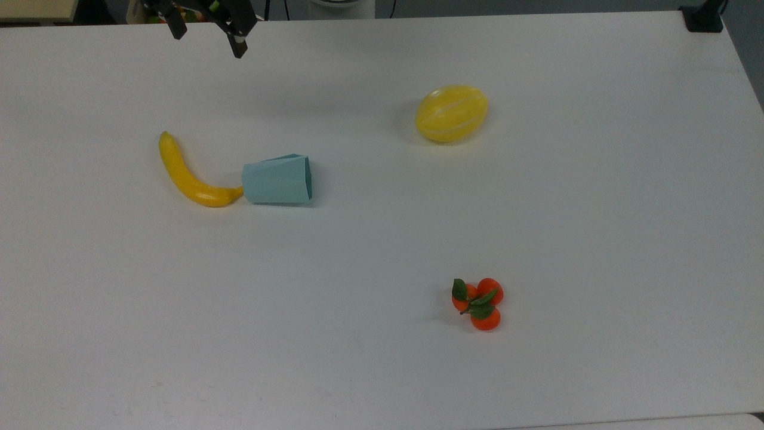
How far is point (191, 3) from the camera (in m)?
0.612
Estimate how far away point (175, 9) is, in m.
0.677
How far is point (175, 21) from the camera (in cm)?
68.4
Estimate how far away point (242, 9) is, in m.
0.614
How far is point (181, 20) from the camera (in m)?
0.691
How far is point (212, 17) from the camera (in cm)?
62.1
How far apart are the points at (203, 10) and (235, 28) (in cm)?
4.0
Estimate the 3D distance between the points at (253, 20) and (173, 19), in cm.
12.1
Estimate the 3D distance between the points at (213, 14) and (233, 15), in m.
0.030
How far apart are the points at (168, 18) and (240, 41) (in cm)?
10.1
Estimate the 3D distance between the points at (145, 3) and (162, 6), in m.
0.034
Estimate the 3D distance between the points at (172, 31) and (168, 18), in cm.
2.0
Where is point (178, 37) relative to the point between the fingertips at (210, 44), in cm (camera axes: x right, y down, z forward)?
-4.4, -1.0, 0.4
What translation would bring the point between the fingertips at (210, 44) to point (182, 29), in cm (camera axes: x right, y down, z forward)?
-3.9, -2.1, 0.5
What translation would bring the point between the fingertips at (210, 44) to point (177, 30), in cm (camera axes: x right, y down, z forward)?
-4.2, -1.7, -0.4
